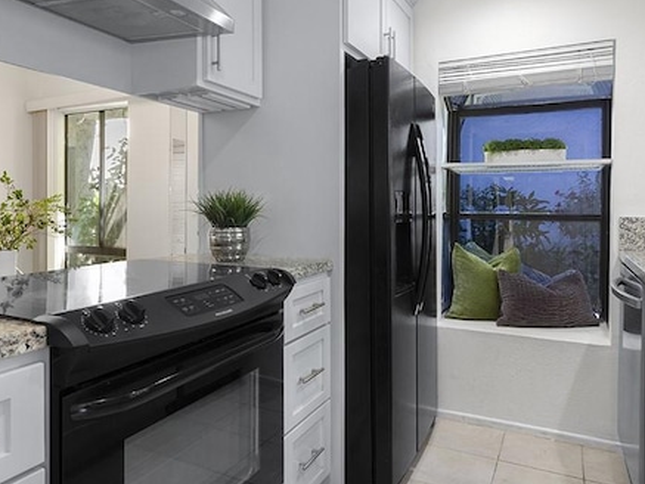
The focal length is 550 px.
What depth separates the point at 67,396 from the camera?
1019 mm

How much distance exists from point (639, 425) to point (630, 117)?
1491mm

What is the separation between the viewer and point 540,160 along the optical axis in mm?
2936

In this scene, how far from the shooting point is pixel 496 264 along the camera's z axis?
314 cm

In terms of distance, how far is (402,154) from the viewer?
2178 mm

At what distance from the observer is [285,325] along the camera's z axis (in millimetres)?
1826

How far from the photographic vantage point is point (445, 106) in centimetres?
323

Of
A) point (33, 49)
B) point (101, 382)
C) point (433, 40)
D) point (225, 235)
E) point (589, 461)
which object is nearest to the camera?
point (101, 382)

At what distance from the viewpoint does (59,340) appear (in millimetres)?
984

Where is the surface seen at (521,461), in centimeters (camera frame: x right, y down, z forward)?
(89, 98, 254)

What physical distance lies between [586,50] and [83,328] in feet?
8.90

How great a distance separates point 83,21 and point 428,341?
2.00 meters

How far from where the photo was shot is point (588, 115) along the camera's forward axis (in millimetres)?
2984

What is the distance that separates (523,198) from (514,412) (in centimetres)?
116

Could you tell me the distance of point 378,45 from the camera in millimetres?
2503

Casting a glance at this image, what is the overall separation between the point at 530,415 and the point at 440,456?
1.89ft

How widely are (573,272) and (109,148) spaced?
252cm

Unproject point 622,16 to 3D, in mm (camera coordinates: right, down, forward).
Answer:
(1447, -1091, 2691)

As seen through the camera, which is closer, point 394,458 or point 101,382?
point 101,382

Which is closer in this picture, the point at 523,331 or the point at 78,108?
the point at 78,108

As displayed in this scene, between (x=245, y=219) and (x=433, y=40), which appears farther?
(x=433, y=40)

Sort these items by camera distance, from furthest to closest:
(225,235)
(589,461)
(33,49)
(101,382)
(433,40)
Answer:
(433,40) → (589,461) → (225,235) → (33,49) → (101,382)

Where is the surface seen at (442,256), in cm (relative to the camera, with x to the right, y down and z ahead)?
(70, 8, 329)
